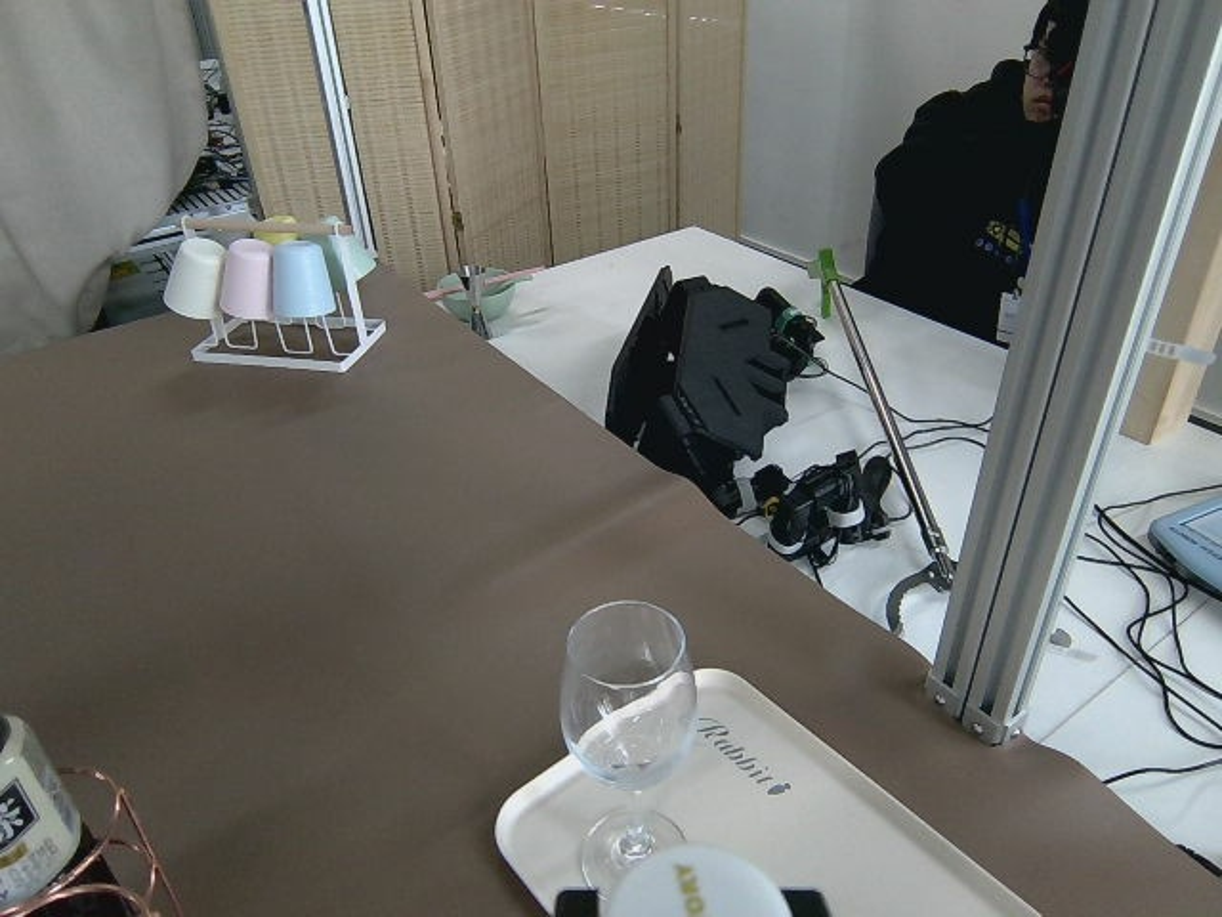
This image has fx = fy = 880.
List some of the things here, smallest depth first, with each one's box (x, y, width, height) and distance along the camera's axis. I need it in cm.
clear wine glass: [559, 600, 138, 296], 44.3 cm
white rectangular tray: [495, 669, 542, 248], 61.4 cm
blue cup: [273, 241, 63, 78], 110.0 cm
pink cup: [220, 239, 53, 82], 110.5 cm
white cup rack: [181, 218, 205, 155], 123.3 cm
green bowl: [437, 267, 79, 54], 146.3 cm
gray curtain: [0, 0, 206, 353], 166.0 cm
woven folding screen: [210, 0, 136, 220], 172.2 cm
woven folding screen: [330, 0, 119, 288], 179.5 cm
woven folding screen: [426, 0, 126, 269], 191.3 cm
woven folding screen: [535, 0, 141, 262], 223.1 cm
woven folding screen: [676, 0, 69, 239], 239.7 cm

